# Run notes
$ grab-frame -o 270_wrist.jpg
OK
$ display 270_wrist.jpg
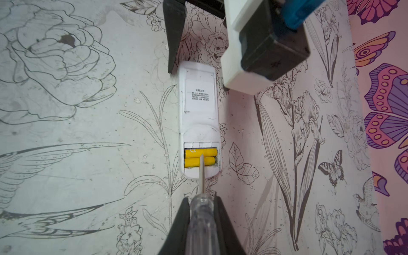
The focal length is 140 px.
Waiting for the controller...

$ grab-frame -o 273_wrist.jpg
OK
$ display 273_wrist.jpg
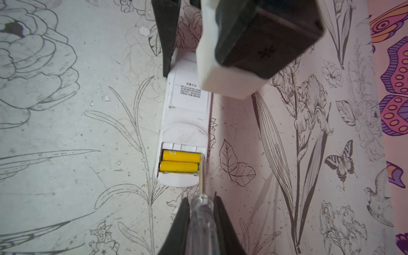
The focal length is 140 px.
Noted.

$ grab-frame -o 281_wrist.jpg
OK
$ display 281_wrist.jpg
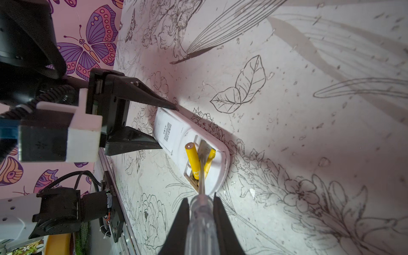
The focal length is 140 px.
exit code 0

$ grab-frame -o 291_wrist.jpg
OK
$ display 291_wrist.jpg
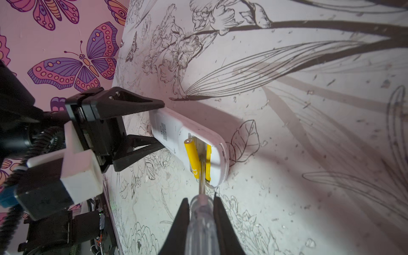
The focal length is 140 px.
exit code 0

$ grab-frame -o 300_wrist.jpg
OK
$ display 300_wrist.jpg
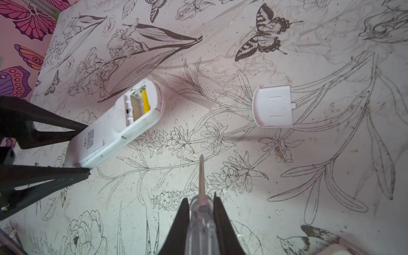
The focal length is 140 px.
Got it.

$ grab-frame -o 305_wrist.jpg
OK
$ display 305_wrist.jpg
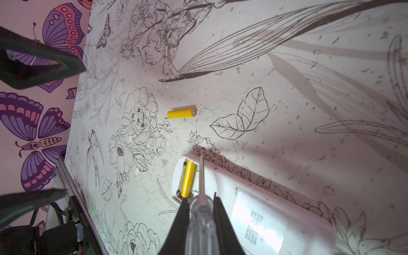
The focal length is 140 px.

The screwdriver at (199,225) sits 7.0 cm from the camera.
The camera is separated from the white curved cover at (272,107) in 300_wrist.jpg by 17.8 cm.
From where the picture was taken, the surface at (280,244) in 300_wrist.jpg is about 14.9 cm away.
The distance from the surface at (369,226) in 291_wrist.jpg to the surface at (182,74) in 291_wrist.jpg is 22.9 cm.
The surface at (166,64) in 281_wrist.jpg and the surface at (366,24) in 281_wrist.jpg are 22.9 cm apart.
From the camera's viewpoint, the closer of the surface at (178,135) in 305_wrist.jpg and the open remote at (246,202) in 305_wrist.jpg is the open remote at (246,202) in 305_wrist.jpg.
